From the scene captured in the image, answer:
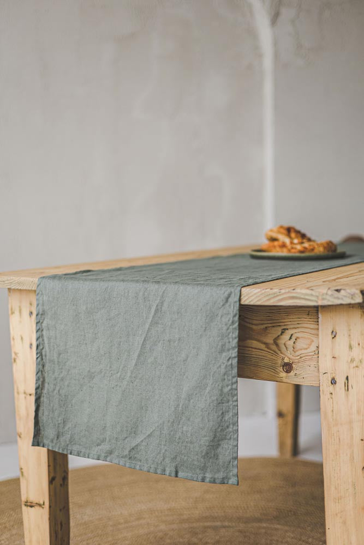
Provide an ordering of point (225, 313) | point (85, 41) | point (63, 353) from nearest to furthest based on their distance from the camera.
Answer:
point (225, 313) → point (63, 353) → point (85, 41)

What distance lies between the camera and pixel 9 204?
2.82 m

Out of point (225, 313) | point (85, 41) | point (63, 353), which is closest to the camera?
point (225, 313)

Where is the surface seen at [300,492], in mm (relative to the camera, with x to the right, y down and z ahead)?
(467, 869, 2328)

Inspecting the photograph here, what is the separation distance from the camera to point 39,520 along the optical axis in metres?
1.52

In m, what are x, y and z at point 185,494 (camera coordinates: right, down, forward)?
(0.01, 0.86, 2.28)

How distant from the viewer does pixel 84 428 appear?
1348mm

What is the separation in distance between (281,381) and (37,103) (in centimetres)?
211

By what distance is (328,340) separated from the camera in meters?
1.17

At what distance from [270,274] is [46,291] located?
0.52 metres

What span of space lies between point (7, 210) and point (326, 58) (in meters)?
1.91

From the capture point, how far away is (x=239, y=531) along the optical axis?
1.98m

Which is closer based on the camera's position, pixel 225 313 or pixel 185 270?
pixel 225 313

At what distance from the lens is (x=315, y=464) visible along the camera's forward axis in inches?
105

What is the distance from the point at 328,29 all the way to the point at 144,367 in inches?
105

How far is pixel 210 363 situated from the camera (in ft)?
3.86

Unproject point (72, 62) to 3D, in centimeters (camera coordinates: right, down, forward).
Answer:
(-54, -104, 291)

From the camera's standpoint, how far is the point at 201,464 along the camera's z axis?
1.21 meters

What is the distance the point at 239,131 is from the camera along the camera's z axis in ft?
10.8

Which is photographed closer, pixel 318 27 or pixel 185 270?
pixel 185 270

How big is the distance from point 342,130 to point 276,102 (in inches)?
16.9

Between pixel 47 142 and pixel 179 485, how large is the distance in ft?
5.60
